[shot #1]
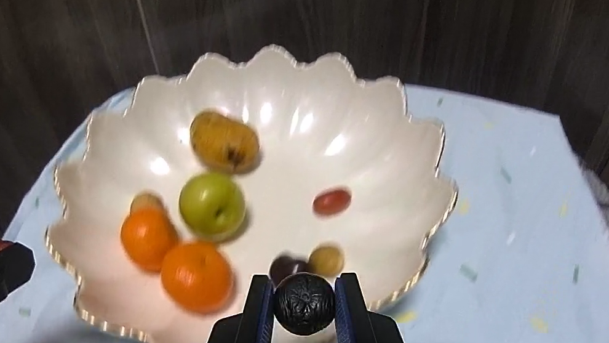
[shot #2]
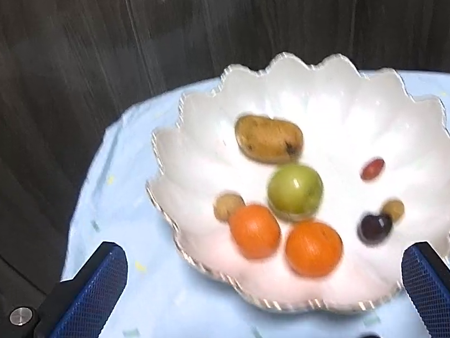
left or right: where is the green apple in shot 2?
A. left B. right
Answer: B
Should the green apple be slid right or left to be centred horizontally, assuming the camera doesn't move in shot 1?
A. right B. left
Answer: A
